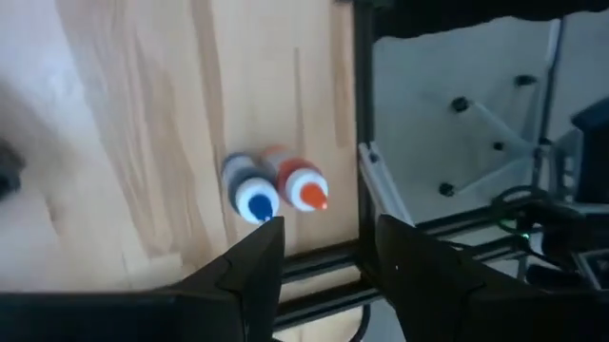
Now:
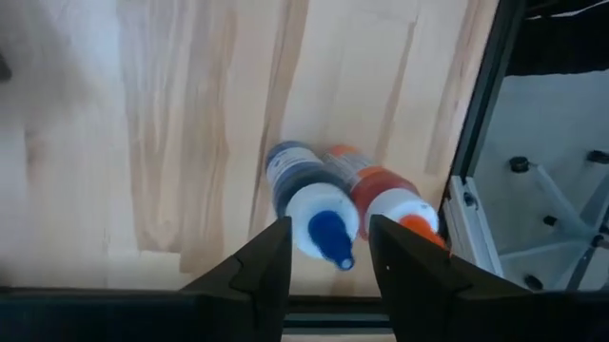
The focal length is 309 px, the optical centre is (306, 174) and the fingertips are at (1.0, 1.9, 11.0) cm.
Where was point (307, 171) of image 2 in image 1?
[244, 175]
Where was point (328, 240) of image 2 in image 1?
[261, 211]
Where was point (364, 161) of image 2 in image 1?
[286, 154]
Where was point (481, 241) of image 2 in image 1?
[387, 187]
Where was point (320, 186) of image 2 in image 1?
[251, 181]
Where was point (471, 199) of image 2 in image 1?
[375, 157]
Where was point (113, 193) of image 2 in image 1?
[119, 223]
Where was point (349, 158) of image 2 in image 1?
[275, 155]
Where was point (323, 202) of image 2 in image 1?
[254, 190]
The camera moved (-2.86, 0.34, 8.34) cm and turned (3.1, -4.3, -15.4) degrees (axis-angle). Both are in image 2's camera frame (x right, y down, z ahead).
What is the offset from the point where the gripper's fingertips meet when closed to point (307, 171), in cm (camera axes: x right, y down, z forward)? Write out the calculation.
In image 1: (244, 175)
Lens distortion: small
With the camera's turn undone = (244, 175) rotated by (-3.1, 4.3, 15.4) degrees = (267, 178)
Parallax in x = 267 - 307 = -40 px
Pixels from centre = 267 - 306 = -39 px
Depth = (focal length * move right - pixels from centre * move ahead) / parallax = (309 * (-2.86) - (-39) * 8.34) / (-40) = (-883.74 - (-325.26)) / (-40) = -558.48 / (-40) = 14.0 cm
Right of the camera = (x - centre x) * depth / focal length = (307 - 306) * 14.0 / 309 = 0.0 cm
Down from the camera = (y - centre y) * depth / focal length = (171 - 174) * 14.0 / 309 = -0.1 cm
Offset = (right, down, depth) - fingertips = (0.0, -0.1, 14.0) - (1.0, 1.9, 11.0) = (-1.0, -2.0, 3.0) cm
If I closed now, would that point be between the fingertips? no
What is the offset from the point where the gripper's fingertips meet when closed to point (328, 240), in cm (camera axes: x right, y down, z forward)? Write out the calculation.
In image 1: (261, 211)
Lens distortion: small
With the camera's turn undone = (261, 211) rotated by (-3.1, 4.3, 15.4) degrees = (274, 217)
Parallax in x = 274 - 328 = -54 px
Pixels from centre = 274 - 306 = -32 px
Depth = (focal length * move right - pixels from centre * move ahead) / parallax = (309 * (-2.86) - (-32) * 8.34) / (-54) = (-883.74 - (-266.88)) / (-54) = -616.86 / (-54) = 11.4 cm
Right of the camera = (x - centre x) * depth / focal length = (328 - 306) * 11.4 / 309 = 0.8 cm
Down from the camera = (y - centre y) * depth / focal length = (240 - 174) * 11.4 / 309 = 2.4 cm
Offset = (right, down, depth) - fingertips = (0.8, 2.4, 11.4) - (1.0, 1.9, 11.0) = (-0.2, 0.5, 0.4) cm
If I closed now, would that point be between the fingertips? yes
